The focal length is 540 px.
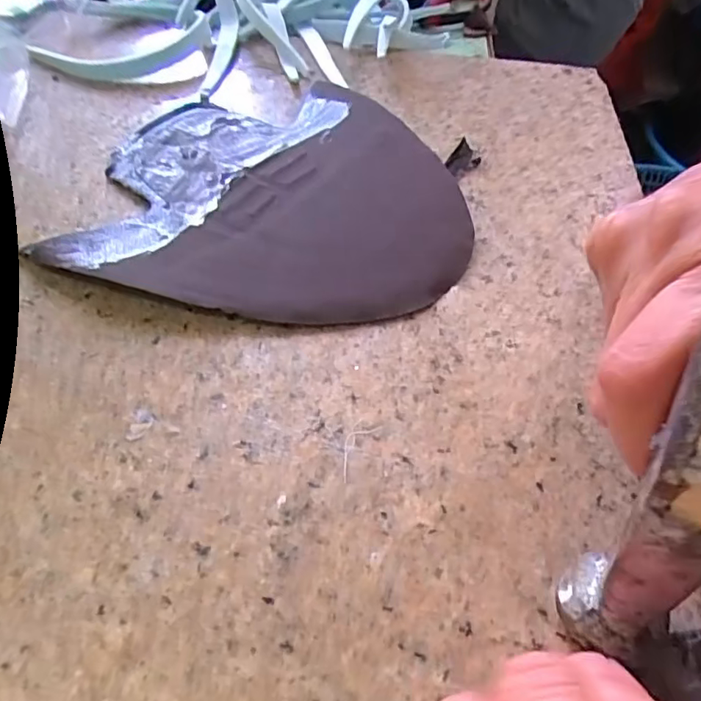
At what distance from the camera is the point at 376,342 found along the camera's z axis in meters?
0.212

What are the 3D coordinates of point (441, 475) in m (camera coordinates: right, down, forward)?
(0.030, 0.042, 0.178)

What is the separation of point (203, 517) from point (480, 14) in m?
0.468

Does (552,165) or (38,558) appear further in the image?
(552,165)

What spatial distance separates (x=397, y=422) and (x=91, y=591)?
0.106 meters

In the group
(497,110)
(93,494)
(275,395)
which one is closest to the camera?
(93,494)

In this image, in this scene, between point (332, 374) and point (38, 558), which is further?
point (332, 374)

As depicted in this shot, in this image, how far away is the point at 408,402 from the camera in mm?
195

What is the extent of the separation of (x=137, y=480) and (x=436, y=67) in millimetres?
320

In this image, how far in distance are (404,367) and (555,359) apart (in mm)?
60

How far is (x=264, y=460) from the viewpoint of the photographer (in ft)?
0.586

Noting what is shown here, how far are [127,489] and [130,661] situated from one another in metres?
0.049

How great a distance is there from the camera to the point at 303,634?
0.484ft

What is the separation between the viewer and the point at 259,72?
1.117ft

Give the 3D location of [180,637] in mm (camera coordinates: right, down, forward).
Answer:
(-46, 78, 146)

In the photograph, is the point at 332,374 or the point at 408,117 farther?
the point at 408,117

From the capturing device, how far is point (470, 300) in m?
0.228

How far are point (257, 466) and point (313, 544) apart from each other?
3.2 cm

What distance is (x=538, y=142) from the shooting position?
1.009 feet

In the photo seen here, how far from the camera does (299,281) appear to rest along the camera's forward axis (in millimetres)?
225

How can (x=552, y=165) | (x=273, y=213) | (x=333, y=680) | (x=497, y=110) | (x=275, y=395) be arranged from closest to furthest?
(x=333, y=680)
(x=275, y=395)
(x=273, y=213)
(x=552, y=165)
(x=497, y=110)

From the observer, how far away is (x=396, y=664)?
0.144m

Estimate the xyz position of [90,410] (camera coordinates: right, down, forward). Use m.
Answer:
(-0.091, 0.021, 0.187)
